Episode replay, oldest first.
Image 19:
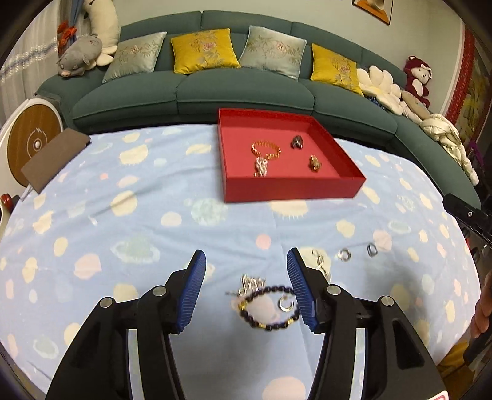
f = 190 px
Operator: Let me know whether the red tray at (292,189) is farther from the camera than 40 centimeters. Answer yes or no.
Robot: no
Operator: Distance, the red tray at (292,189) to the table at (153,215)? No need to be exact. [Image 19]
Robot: About 20 centimeters, straight-line.
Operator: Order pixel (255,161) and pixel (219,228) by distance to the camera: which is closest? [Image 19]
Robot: I'd say pixel (219,228).
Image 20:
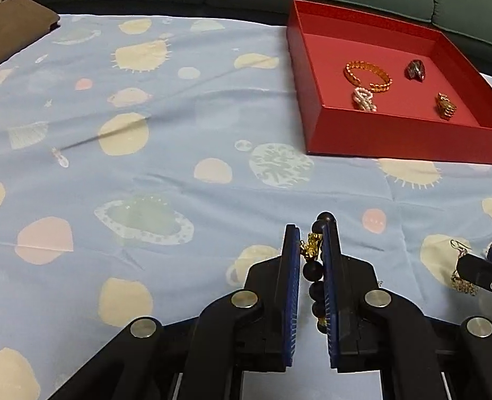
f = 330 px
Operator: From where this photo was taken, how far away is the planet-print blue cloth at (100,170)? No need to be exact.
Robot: Around 24 centimeters.
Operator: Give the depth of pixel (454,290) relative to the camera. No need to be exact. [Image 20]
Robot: Roughly 20 centimeters.
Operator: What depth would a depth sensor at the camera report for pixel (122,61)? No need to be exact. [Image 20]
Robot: I'd say 33 centimeters.
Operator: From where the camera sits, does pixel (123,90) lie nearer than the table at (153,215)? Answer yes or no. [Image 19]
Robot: no
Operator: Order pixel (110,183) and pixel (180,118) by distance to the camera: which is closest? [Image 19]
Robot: Pixel (110,183) sits closer.
